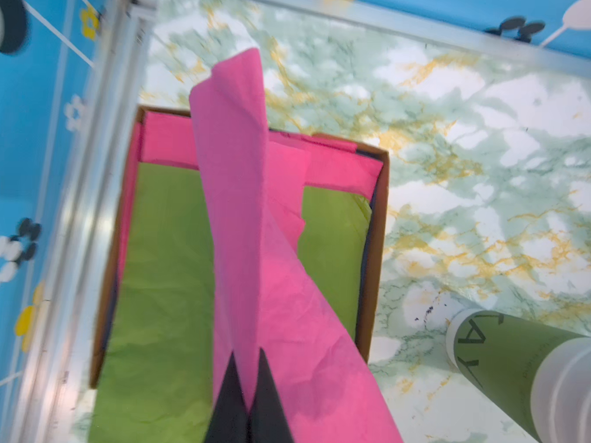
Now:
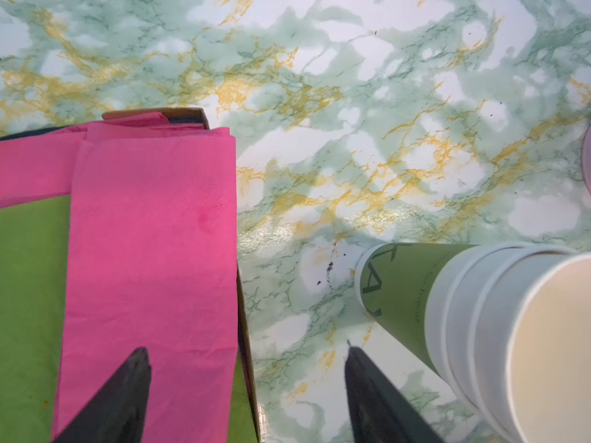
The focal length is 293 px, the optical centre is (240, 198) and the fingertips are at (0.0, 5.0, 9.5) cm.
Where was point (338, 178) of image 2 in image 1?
[458, 239]
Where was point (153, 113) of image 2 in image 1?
[351, 144]
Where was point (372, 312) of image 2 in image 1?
[464, 361]
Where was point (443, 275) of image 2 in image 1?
[559, 352]
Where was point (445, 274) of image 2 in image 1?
[561, 352]
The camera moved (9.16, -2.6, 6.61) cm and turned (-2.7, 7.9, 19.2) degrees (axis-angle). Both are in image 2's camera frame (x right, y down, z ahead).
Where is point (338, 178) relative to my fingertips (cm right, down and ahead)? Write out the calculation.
Same point in image 1: (458, 239)
Lens distortion: small
With the camera's turn undone = (458, 239) rotated by (2.7, -7.9, -19.2) degrees = (400, 161)
Disparity in x = 400 - 338 = 62 px
Pixels from centre = 400 - 240 = 160 px
Depth = (focal length * move right - pixels from centre * move ahead) / disparity = (293 * 9.16 - 160 * 6.61) / 62 = (2683.88 - 1057.6) / 62 = 1626.28 / 62 = 26.2 cm
Right of the camera ≈ 8.7 cm
Down from the camera ≈ -1.6 cm
Offset = (right, down, depth) - fingertips = (8.7, -1.6, 26.2) - (0.0, 5.0, 9.5) = (8.7, -6.6, 16.7) cm
Between the fingers? no
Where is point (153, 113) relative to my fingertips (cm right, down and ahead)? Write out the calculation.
Same point in image 1: (351, 144)
Lens distortion: small
With the camera's turn undone = (351, 144) rotated by (2.7, -7.9, -19.2) degrees = (283, 106)
Disparity in x = 283 - 153 = 130 px
Pixels from centre = 283 - 240 = 43 px
Depth = (focal length * move right - pixels from centre * move ahead) / disparity = (293 * 9.16 - 43 * 6.61) / 130 = (2683.88 - 284.23) / 130 = 2399.65 / 130 = 18.5 cm
Right of the camera ≈ -5.5 cm
Down from the camera ≈ -5.0 cm
Offset = (right, down, depth) - fingertips = (-5.5, -5.0, 18.5) - (0.0, 5.0, 9.5) = (-5.5, -10.0, 9.0) cm
Between the fingers? no
